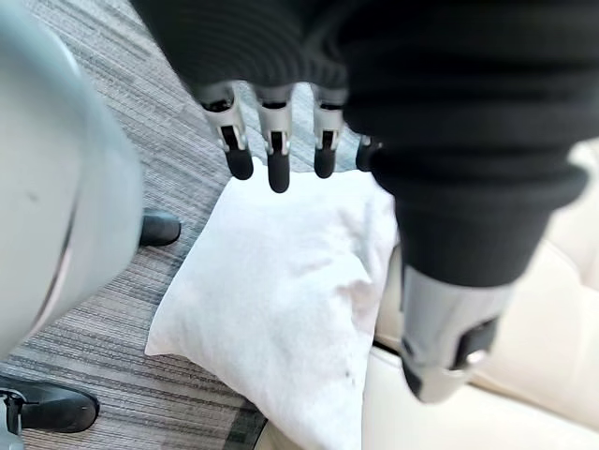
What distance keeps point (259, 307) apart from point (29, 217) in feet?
0.831

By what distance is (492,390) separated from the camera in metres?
0.306

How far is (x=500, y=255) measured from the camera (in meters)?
0.062

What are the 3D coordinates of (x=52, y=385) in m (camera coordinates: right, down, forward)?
(-0.400, 0.239, 0.448)

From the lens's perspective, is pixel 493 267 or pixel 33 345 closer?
pixel 493 267

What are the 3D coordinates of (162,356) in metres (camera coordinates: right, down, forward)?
(-0.263, 0.223, 0.521)

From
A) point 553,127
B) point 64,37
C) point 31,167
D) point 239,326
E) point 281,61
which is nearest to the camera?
point 553,127

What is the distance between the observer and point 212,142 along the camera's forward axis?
56.5 cm

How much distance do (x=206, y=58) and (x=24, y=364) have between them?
596 mm

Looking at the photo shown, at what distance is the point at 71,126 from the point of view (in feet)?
0.481

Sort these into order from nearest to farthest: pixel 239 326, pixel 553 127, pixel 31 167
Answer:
1. pixel 553 127
2. pixel 31 167
3. pixel 239 326

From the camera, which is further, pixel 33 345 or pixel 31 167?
pixel 33 345

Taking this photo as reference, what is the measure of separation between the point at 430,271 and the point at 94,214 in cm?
19.3

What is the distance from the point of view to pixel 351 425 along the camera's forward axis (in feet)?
1.011

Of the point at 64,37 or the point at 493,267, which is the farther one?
the point at 64,37

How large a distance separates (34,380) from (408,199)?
628 millimetres

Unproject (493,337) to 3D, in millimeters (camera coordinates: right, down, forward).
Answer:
(50, 28, 77)

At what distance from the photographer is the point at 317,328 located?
0.324 metres

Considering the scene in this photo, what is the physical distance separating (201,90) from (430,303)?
99 millimetres

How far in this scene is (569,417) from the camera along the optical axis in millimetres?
353

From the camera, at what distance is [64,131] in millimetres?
143

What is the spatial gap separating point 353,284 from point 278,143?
0.208 metres

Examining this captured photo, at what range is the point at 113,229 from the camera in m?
0.200
